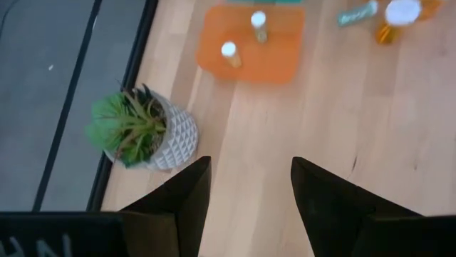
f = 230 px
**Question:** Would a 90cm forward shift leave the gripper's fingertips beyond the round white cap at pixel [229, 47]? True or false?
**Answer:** True

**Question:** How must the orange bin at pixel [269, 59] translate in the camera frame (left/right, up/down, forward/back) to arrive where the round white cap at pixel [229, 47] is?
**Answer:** Left by 8.2cm, then up by 0.9cm, then back by 4.3cm

